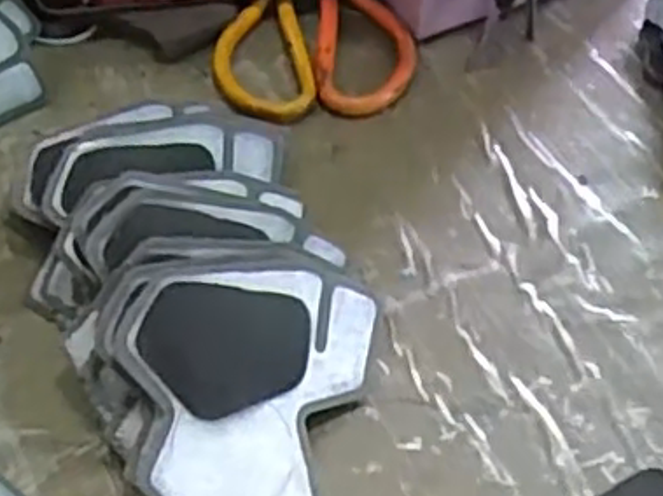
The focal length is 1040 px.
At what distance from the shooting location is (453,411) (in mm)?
432

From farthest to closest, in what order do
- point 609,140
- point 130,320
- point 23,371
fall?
point 609,140
point 23,371
point 130,320

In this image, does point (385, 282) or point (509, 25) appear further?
point (509, 25)

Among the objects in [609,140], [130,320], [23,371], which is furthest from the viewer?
[609,140]

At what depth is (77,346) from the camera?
420 mm

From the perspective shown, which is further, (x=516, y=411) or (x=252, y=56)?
(x=252, y=56)

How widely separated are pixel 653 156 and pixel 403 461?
20.6 centimetres

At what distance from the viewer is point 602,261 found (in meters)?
0.478

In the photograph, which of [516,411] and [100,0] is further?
[100,0]

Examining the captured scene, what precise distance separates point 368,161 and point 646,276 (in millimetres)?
139

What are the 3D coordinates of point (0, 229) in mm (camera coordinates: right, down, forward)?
(-157, -8, 487)

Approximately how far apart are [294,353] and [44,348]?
0.113 metres

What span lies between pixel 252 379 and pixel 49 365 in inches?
3.76

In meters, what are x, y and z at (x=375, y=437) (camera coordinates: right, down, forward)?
(0.017, 0.075, 0.424)

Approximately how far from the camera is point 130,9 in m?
0.554

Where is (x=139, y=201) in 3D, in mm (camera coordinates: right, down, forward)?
(-81, -19, 435)

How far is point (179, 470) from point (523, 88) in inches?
10.89

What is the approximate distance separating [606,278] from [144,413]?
0.211 meters

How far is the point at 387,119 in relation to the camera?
0.534 meters

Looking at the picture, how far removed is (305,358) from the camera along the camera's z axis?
421 mm

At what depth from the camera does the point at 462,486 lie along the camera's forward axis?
1.354 feet

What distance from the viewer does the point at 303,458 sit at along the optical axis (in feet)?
1.342

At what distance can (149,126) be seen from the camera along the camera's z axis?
480 mm
